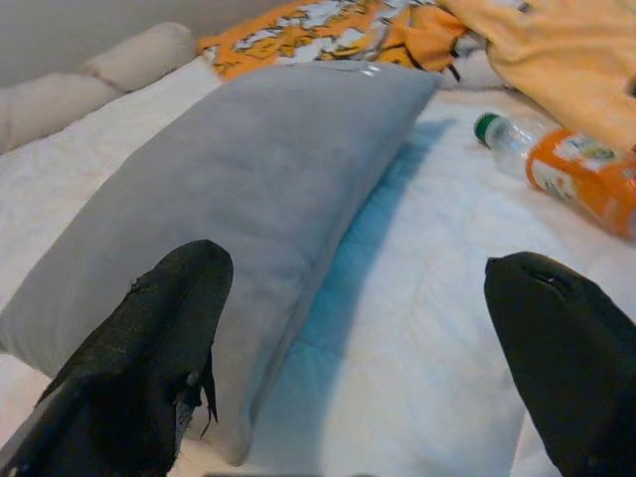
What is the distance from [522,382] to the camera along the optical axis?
0.08 metres

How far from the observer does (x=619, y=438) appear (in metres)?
0.06

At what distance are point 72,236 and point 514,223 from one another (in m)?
0.35

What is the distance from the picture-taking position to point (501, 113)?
0.45m

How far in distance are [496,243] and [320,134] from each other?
0.17 m

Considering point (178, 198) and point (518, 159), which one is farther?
point (518, 159)

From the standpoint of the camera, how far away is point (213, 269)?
0.09 meters

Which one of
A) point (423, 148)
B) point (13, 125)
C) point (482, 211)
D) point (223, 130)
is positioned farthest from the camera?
point (13, 125)

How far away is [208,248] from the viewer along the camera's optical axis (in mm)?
93

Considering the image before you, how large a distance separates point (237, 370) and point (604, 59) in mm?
424

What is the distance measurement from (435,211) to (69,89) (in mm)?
1010

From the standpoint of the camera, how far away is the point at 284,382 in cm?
30.3

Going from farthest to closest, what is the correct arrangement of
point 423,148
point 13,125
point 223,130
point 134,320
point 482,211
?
point 13,125 → point 423,148 → point 482,211 → point 223,130 → point 134,320

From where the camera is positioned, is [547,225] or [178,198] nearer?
[178,198]

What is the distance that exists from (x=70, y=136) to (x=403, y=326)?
3.033 feet

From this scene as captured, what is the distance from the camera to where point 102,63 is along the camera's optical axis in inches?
40.23

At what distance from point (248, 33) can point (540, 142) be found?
0.86 m

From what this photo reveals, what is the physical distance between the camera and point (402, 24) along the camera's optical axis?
0.54m

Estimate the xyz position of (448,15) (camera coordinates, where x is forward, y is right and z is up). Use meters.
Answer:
(0.505, 0.160, 0.283)

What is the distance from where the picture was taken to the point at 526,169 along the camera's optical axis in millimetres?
354

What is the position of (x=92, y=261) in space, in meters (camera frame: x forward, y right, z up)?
(0.259, -0.146, -0.014)

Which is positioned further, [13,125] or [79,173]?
[13,125]

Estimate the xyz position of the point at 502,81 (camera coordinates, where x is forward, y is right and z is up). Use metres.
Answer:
(0.463, 0.209, 0.182)
